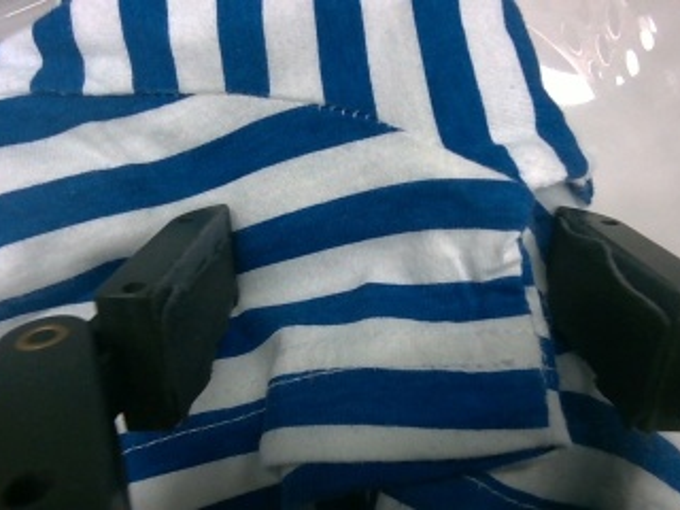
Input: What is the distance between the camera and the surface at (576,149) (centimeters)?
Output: About 9 cm
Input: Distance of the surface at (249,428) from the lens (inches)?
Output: About 4 in
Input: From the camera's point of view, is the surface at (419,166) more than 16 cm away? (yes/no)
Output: No
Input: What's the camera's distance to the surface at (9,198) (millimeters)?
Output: About 99 mm
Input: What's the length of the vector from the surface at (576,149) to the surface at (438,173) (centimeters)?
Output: About 3 cm
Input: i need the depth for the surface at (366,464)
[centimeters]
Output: About 8 cm
